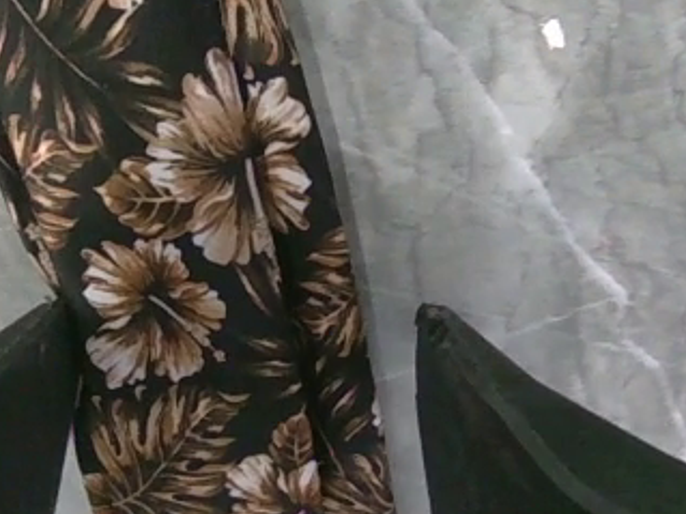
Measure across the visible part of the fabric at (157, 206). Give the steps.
Actual size: about 4.5 cm
Opposite edges: (26, 243), (324, 160)
Size in pixels = sqrt((324 - 26)^2 + (243 - 160)^2) = 309 px
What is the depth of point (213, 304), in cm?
13.8
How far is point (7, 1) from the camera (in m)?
0.12
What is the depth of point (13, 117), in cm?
12.8
